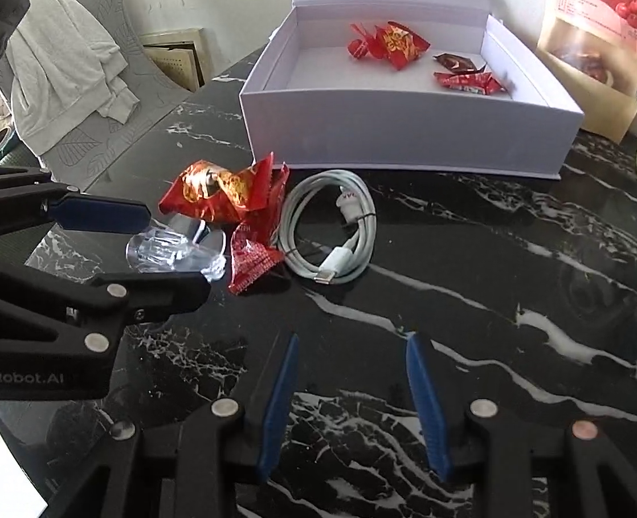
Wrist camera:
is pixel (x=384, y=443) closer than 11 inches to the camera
Yes
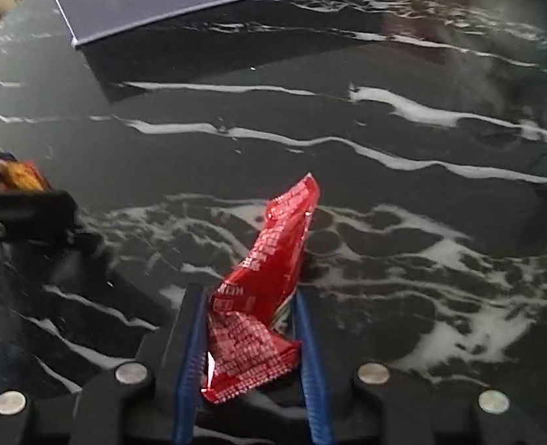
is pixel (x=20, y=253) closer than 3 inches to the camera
No
